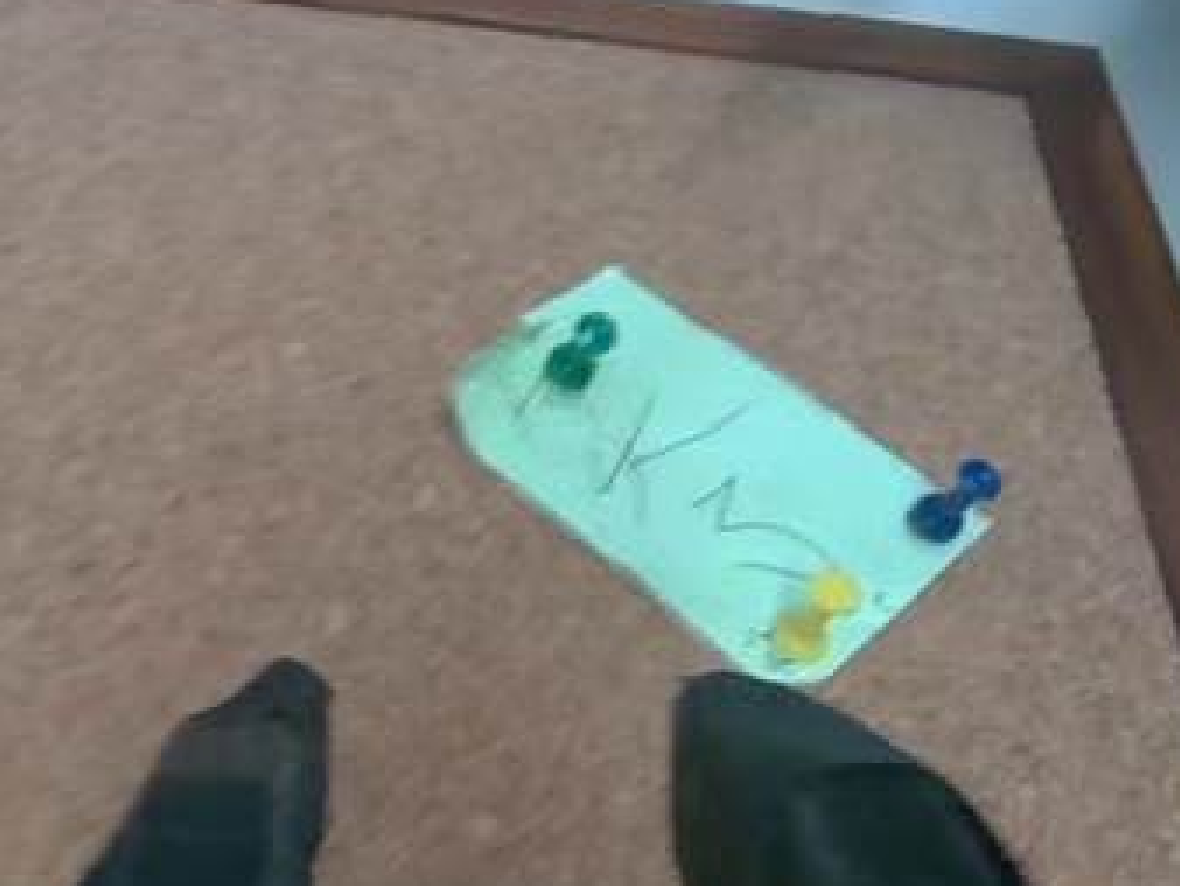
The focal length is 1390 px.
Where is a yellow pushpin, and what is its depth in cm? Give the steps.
Position in the image: (800, 632)
Edges: (788, 657), (842, 572)
Span in the image = √((842 − 788)² + (657 − 572)²) = 101 px
Physical span ≈ 1.4 cm
Distance = focal length × physical span / span in the image = 1390 × 1.4 / 101 = 19.3 cm
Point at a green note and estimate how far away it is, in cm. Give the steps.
Position in the image: (723, 488)
Edges: (504, 340), (894, 614)
Span in the image = √((894 − 504)² + (614 − 340)²) = 477 px
Physical span ≈ 7.2 cm
Distance = focal length × physical span / span in the image = 1390 × 7.2 / 477 = 21.0 cm
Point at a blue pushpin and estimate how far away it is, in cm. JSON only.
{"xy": [933, 516], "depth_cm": 20.0}
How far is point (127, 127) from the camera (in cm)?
24.9
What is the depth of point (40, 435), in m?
0.203
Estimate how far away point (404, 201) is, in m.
0.242
